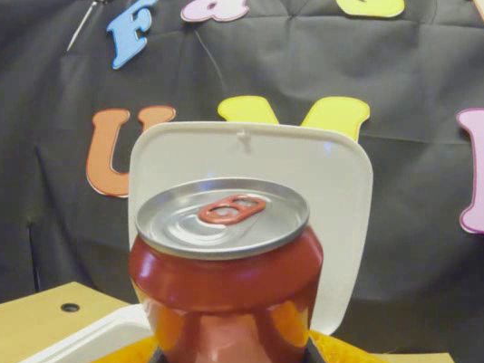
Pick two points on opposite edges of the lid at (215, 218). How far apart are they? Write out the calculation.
Actual span ≈ 5.4 cm
Opposite edges: (136, 218), (307, 218)
Span in the image = 307 − 136 = 171 px
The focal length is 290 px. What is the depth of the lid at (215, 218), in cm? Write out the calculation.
Depth = focal length × actual span ÷ span in the image = 290 × 5.4 ÷ 171 = 9.2 cm
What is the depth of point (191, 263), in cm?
7.7
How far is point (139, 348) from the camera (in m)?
0.12
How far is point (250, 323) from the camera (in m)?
0.08
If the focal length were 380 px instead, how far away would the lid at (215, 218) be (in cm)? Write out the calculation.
Depth = focal length × actual span ÷ span in the image = 380 × 5.4 ÷ 171 = 12.0 cm
